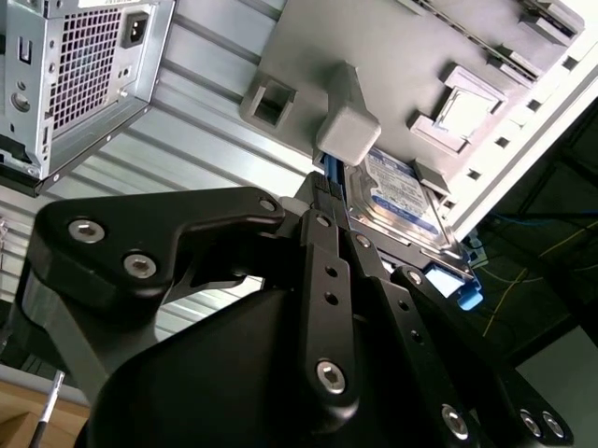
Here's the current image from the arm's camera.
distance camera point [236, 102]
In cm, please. Approximately 34.6 centimetres
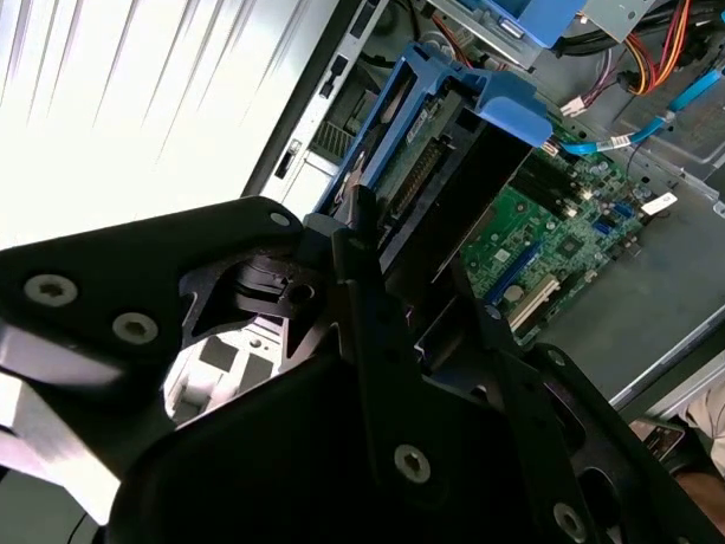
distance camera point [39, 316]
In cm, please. Approximately 6.3 centimetres
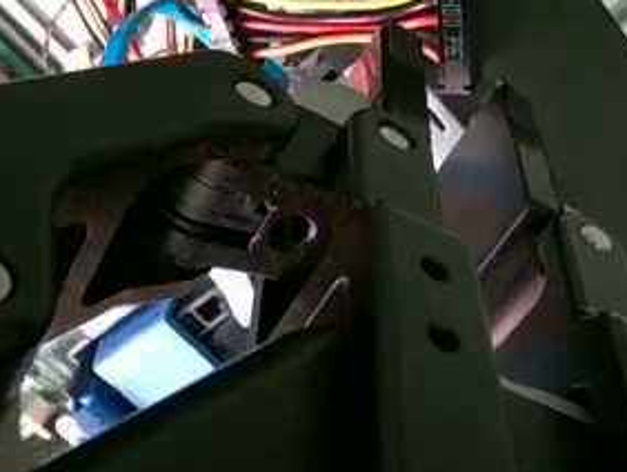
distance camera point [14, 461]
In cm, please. Approximately 7.3 centimetres
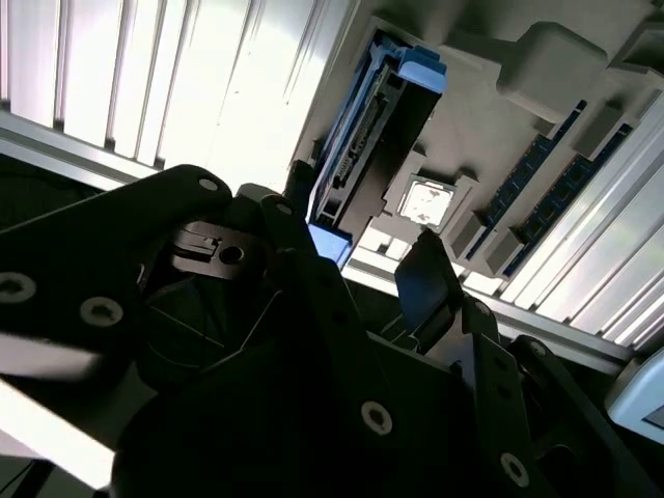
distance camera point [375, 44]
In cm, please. Approximately 23.1 centimetres
